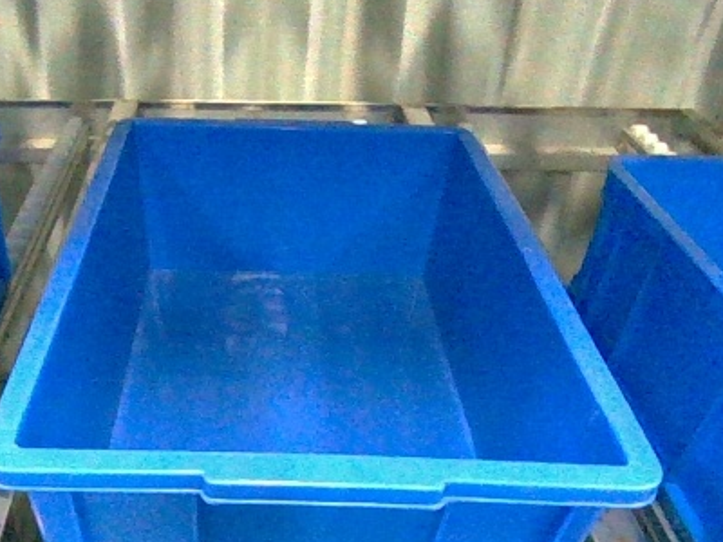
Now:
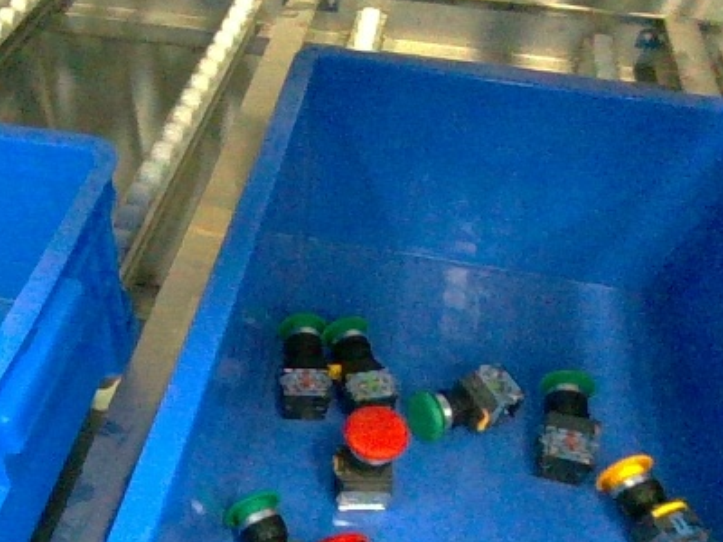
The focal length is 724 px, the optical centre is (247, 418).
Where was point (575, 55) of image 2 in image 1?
hidden
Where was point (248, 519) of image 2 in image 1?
hidden
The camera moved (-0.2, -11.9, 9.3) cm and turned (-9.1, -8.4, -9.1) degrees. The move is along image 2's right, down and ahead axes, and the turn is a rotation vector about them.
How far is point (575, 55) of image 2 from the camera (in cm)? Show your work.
Match in image 1: hidden, so can't triangulate
Estimated depth ≈ 104.9 cm
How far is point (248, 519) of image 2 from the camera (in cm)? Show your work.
Match in image 1: hidden, so can't triangulate
Estimated depth ≈ 45.4 cm
